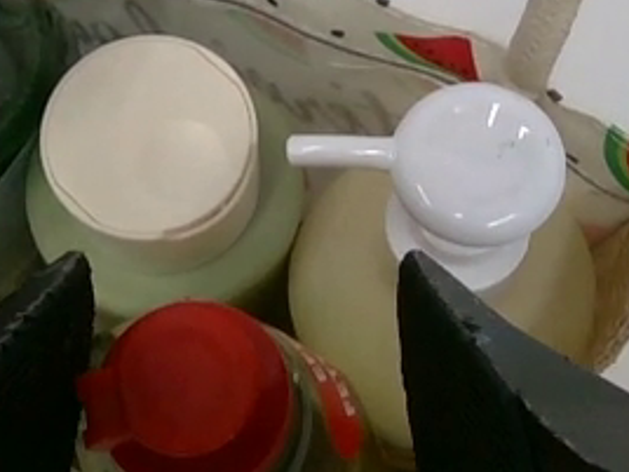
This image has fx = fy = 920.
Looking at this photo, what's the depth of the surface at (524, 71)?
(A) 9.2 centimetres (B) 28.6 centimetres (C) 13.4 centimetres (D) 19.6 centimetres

D

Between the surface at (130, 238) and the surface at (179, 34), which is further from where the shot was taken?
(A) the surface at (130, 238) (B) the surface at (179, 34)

B

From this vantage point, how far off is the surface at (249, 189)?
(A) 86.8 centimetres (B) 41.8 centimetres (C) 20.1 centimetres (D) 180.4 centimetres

C

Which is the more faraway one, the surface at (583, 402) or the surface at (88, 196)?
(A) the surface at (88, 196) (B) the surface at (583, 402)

A

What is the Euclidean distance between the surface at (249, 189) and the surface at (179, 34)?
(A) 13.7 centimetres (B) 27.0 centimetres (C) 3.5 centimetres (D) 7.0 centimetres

D

